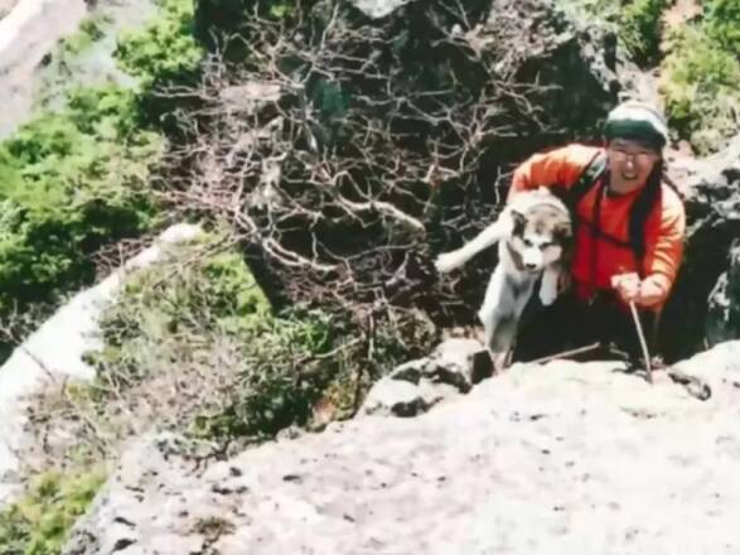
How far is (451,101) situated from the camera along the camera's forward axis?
10.2 meters

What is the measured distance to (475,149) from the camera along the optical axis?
1018cm

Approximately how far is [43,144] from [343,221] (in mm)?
6807

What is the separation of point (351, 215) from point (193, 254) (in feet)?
8.19

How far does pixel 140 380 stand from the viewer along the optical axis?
12.9 meters

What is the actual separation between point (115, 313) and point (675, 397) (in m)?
9.40

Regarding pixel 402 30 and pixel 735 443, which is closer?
pixel 735 443

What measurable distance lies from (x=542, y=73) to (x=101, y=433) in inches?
216

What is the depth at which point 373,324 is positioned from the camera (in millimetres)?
10586

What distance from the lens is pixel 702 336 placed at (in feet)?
27.2

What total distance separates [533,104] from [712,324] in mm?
2865

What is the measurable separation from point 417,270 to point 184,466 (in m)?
5.10

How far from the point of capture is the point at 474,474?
200 inches

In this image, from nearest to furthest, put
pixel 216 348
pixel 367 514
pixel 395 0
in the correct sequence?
1. pixel 367 514
2. pixel 395 0
3. pixel 216 348

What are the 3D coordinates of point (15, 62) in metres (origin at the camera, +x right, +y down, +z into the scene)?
(-5.30, -3.22, 18.96)

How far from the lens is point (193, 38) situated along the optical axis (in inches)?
601

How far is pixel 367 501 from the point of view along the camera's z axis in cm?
499

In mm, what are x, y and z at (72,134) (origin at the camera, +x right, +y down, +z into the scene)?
(-3822, -1840, 16241)

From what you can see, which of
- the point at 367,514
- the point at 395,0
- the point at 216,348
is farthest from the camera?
the point at 216,348

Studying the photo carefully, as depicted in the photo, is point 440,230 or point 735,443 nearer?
point 735,443

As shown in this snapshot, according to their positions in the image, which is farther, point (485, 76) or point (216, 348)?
point (216, 348)

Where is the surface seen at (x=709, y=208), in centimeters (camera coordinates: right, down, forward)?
(234, -47, 852)

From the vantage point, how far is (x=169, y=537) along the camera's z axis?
16.3ft
